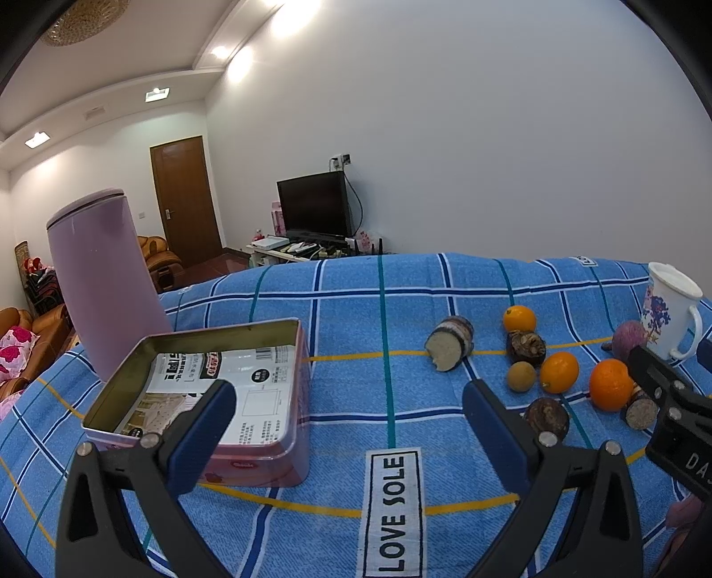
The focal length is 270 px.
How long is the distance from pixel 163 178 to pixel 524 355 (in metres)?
4.527

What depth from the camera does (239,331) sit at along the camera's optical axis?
26.7cm

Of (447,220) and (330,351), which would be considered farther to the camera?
(447,220)

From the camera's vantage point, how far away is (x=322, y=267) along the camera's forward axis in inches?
13.73

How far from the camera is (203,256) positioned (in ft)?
12.712

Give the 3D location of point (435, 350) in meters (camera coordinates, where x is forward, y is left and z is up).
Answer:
(0.240, -0.081, -0.043)

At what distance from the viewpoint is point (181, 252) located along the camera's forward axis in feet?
11.811

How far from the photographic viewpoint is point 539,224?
966 millimetres

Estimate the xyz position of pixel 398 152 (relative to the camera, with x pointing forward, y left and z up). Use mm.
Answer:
(1356, -281, 862)

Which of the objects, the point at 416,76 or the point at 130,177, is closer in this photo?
the point at 416,76

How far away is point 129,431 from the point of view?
0.179 m

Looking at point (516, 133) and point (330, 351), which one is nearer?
point (330, 351)

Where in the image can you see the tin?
(196, 387)

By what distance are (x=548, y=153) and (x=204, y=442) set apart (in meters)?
1.346

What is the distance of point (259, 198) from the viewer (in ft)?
8.816

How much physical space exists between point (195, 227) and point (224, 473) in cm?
441.0

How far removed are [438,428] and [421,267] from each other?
0.645ft

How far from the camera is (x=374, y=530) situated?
0.114 metres
